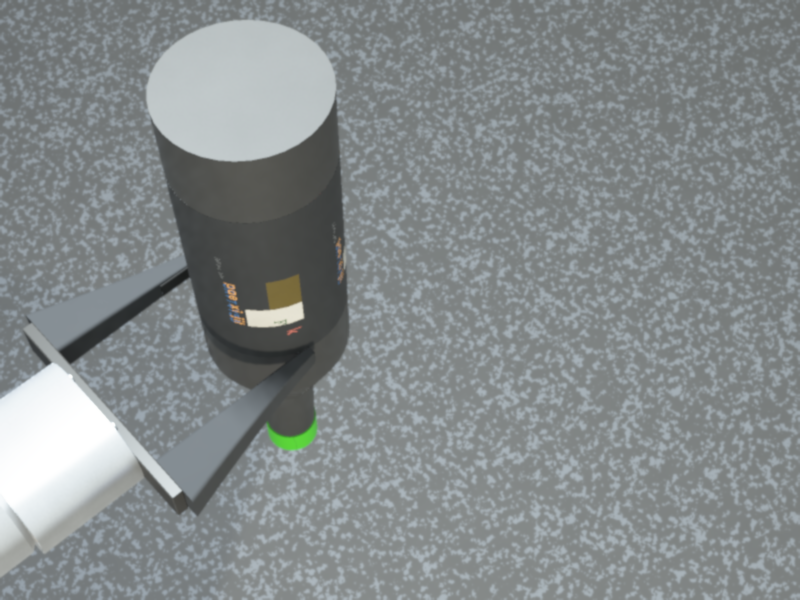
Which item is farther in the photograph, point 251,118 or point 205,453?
point 205,453

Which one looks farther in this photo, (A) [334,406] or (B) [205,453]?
(A) [334,406]

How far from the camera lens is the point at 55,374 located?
22.36 inches

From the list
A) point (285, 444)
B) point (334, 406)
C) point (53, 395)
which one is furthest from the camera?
point (334, 406)

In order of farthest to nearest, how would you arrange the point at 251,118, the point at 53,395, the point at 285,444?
the point at 285,444
the point at 53,395
the point at 251,118

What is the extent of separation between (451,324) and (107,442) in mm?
1107

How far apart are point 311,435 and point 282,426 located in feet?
0.092

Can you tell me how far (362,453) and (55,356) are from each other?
1.013 m

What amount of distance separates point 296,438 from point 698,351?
1.004 metres

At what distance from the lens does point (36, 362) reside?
5.349 ft

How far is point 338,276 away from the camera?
581 millimetres

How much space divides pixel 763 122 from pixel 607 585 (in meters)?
0.695

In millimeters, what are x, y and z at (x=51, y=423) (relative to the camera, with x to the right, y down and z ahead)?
(-157, 56, 553)

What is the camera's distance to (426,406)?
1.599m

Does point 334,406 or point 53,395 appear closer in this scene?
point 53,395

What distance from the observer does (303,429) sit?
72.2cm

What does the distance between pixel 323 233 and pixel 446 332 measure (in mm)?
1104

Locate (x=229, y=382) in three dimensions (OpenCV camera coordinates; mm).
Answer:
(-224, 109, 1616)

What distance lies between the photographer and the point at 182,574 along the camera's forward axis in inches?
60.13

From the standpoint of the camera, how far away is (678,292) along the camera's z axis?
1650 mm

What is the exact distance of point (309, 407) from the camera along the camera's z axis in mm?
707

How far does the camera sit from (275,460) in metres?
1.577

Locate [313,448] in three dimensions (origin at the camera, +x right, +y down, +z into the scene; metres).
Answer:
(-0.111, 0.191, 1.582)
